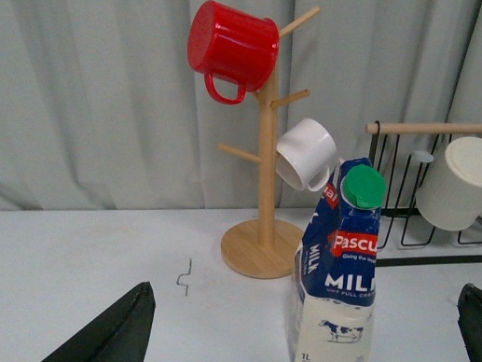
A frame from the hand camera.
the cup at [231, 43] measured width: 8.8 cm
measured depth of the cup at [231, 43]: 33.8 cm
